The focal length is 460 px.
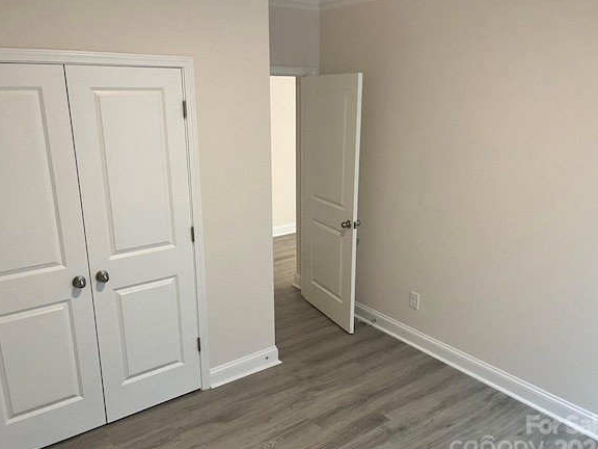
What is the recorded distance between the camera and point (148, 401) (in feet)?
9.13

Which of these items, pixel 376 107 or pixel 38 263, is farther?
pixel 376 107

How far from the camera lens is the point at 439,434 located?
2555mm

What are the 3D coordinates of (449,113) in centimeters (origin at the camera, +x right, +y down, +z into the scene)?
(98, -73, 300)

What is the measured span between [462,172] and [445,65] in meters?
0.70

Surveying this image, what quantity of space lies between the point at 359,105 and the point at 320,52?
94 cm

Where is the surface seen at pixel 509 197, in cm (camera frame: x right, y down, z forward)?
(125, -16, 272)

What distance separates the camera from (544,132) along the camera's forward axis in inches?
98.7

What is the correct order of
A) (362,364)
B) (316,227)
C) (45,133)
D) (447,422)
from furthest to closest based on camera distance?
(316,227)
(362,364)
(447,422)
(45,133)

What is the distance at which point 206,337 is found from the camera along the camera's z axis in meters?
2.92

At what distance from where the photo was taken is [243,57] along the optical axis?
2723 mm

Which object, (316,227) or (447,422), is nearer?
(447,422)

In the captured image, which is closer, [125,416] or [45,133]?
[45,133]

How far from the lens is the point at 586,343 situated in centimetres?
250

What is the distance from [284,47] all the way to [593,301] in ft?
9.21

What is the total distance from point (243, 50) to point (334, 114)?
1.03 metres

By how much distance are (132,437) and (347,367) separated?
145cm

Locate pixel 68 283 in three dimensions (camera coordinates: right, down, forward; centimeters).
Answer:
(-120, 31, 238)

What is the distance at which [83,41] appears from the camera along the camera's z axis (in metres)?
2.22

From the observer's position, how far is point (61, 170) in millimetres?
2261

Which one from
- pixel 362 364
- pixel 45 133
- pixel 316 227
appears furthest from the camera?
pixel 316 227

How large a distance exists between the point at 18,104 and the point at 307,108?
89.8 inches

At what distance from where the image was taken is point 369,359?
10.9 ft
